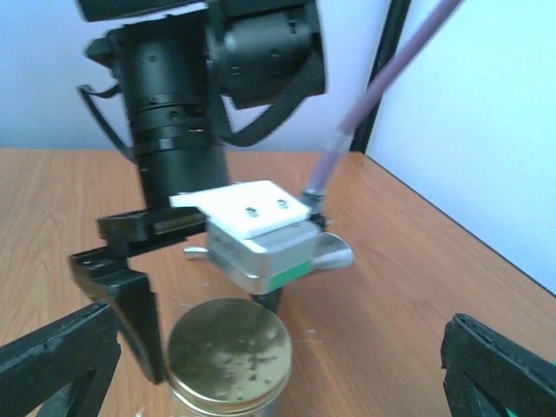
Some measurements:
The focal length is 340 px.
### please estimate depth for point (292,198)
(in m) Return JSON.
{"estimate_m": 0.169}

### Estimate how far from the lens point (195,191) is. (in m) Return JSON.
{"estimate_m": 0.195}

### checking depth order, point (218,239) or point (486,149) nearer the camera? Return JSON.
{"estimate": "point (218,239)"}

